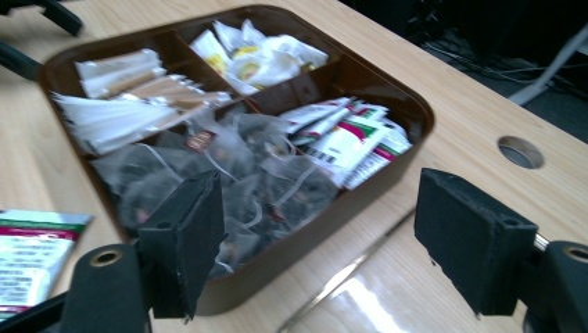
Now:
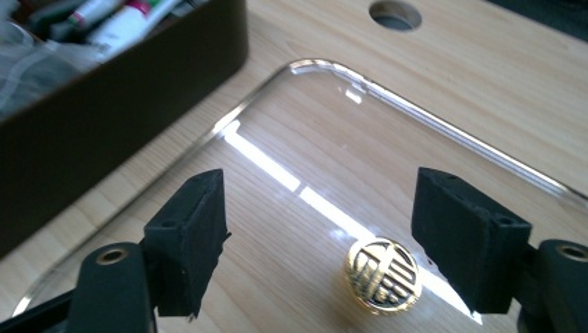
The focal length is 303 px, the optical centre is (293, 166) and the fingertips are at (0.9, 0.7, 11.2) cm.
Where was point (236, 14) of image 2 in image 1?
[419, 148]
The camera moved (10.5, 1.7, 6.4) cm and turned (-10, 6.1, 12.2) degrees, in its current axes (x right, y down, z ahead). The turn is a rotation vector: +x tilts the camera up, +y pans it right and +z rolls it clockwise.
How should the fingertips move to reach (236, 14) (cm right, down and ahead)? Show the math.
Match in image 1: (419, 148)
Lens distortion: small
With the camera's turn undone = (419, 148) rotated by (10, -6.1, -12.2) degrees = (374, 73)
Shift in x = 374 − 236 = 138 px
Pixels from centre = 374 − 293 = 81 px
Depth = (focal length × move right − pixels from centre × move ahead) ÷ shift = (303 × 10.5 − 81 × 6.4) ÷ 138 = (3181.5 − 518.4) ÷ 138 = 2663.1 ÷ 138 = 19.3 cm
Right of the camera = (x − centre x) × depth ÷ focal length = (236 − 293) × 19.3 ÷ 303 = -3.6 cm
Down from the camera = (y − centre y) × depth ÷ focal length = (14 − 166) × 19.3 ÷ 303 = -9.7 cm
Offset = (right, down, depth) − fingertips = (-3.6, -9.7, 19.3) − (0.9, 0.7, 11.2) = (-4.5, -10.4, 8.1) cm
Between the fingers? no
